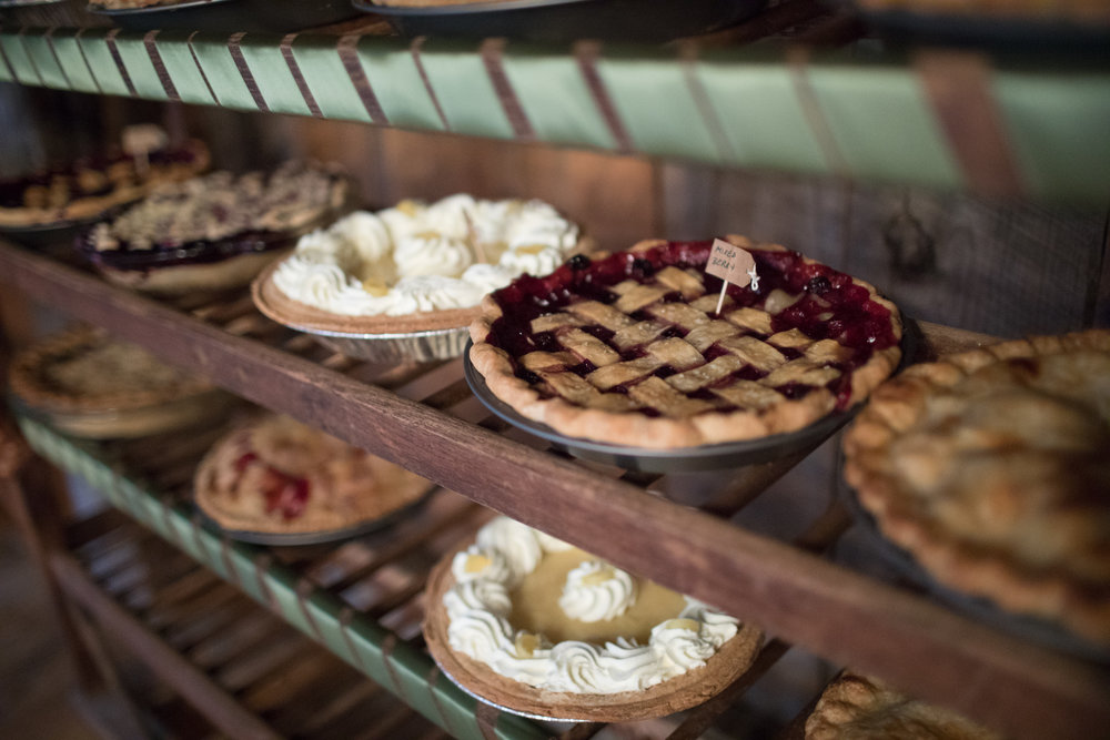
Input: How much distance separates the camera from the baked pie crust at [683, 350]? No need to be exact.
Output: 0.71 metres
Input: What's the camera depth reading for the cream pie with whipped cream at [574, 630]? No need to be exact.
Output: 0.82 metres
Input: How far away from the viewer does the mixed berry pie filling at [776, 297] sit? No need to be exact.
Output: 0.75 metres
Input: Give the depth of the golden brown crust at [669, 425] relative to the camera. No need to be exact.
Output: 0.61 metres
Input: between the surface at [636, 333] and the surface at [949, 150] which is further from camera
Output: The surface at [636, 333]
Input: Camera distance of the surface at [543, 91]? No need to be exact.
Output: 0.56 metres
